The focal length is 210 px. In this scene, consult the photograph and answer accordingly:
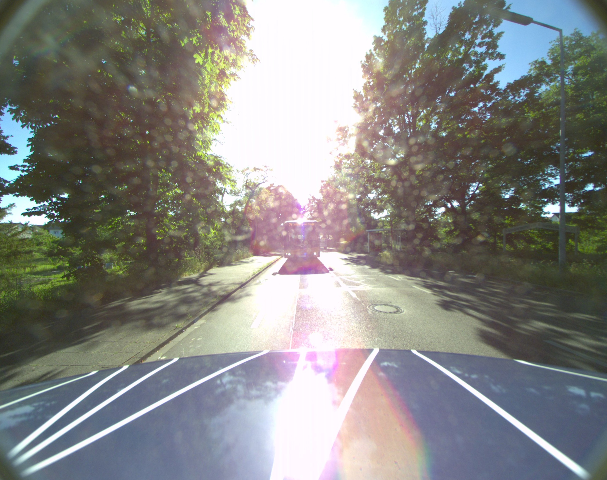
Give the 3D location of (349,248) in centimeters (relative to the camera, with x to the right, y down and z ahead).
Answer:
(586, 84, 2799)

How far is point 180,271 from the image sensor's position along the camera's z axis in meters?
9.79

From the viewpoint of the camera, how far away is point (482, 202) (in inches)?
759

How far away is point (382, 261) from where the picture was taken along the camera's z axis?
1391 cm

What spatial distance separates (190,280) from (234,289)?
107 inches

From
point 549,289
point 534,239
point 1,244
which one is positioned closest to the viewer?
point 549,289

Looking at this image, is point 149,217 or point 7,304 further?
point 149,217

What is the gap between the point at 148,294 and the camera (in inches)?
258

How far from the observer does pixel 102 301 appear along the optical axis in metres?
5.38

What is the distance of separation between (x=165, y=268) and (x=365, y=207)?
21740 millimetres

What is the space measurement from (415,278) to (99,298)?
10694mm

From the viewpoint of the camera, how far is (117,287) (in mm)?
6396

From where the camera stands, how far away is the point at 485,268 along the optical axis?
8.84 metres

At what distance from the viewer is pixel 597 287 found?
5.05 metres

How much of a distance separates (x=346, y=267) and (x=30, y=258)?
13.9 metres

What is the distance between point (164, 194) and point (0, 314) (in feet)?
24.4

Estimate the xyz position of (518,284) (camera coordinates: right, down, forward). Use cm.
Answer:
(702, 138, 701)

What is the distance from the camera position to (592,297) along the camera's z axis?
202 inches

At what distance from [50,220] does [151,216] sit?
282 centimetres

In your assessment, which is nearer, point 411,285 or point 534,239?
point 411,285

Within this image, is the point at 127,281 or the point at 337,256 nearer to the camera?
the point at 127,281

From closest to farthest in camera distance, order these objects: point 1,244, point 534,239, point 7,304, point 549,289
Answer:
point 7,304, point 549,289, point 1,244, point 534,239

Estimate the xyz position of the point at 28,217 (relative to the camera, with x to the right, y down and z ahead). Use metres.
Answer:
(-8.49, -0.76, 6.55)
